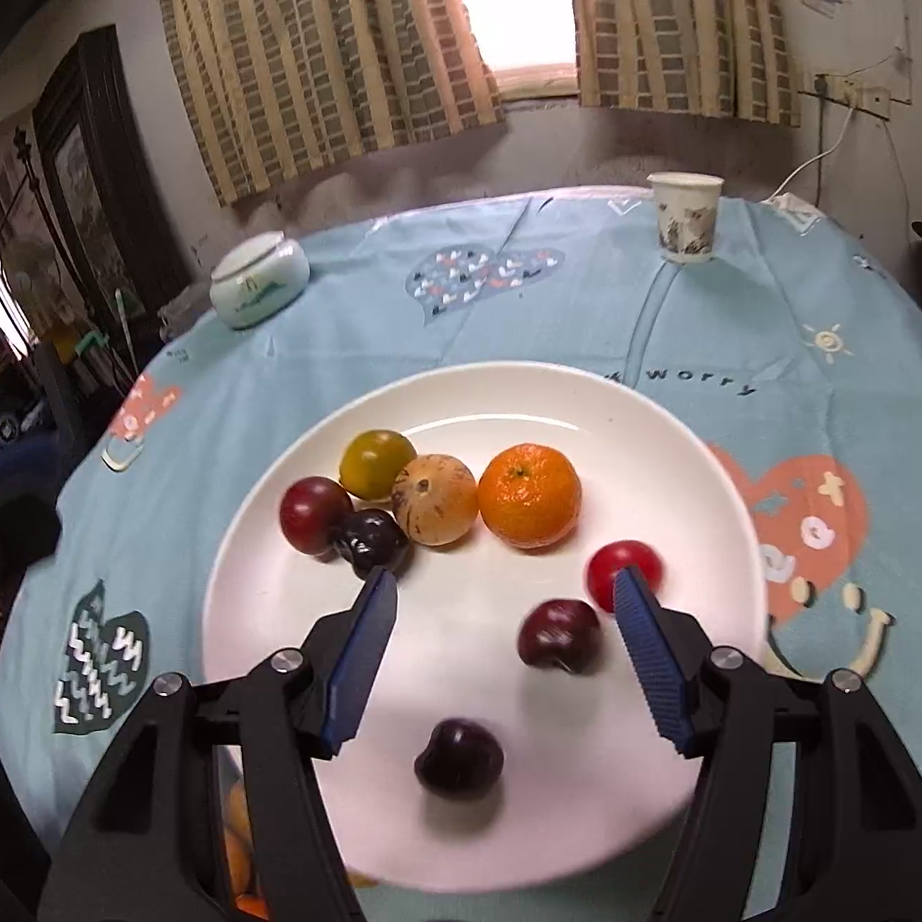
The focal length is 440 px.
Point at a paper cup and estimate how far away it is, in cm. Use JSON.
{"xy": [684, 196], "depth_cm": 31.2}
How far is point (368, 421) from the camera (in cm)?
24.7
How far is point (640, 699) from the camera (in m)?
0.147
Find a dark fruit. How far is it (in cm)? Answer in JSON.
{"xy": [460, 763], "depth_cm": 12.3}
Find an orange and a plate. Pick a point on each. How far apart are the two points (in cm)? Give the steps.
Orange: at (531, 488), depth ≈ 17.8 cm
Plate: at (590, 779), depth ≈ 12.9 cm
Difference in the image plane ≈ 10.9 cm
Depth difference = 17.8 - 12.9 = 4.9 cm
Straight-line distance = √(difference in the image plane² + depth difference²) = √(10.9² + 4.9²) = 12.0 cm
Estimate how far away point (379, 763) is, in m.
0.145
